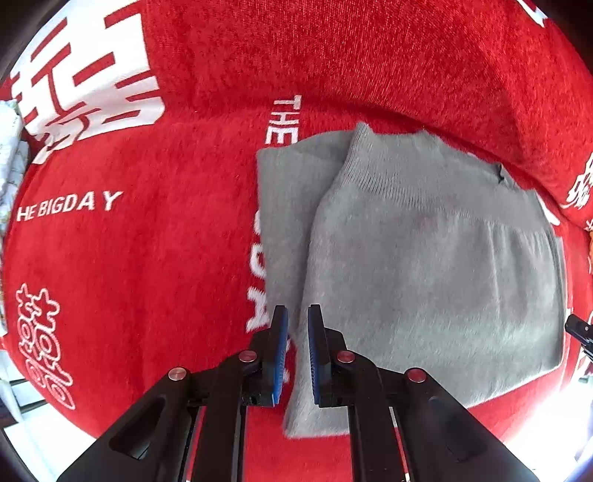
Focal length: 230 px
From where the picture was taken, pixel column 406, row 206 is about 18.8 cm away.
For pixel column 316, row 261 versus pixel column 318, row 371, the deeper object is pixel column 316, row 261.
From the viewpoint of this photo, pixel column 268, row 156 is 18.6 cm away.
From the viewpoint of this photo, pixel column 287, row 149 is 19.0 cm away.
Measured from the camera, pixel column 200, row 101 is 23.2 cm away.
